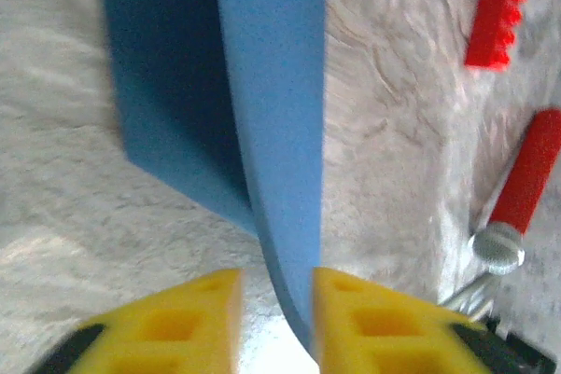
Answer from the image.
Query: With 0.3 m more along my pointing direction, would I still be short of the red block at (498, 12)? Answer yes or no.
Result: no
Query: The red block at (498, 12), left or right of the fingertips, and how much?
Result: 0.160 m right
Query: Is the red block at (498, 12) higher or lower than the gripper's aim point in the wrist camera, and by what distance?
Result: 0.049 m up
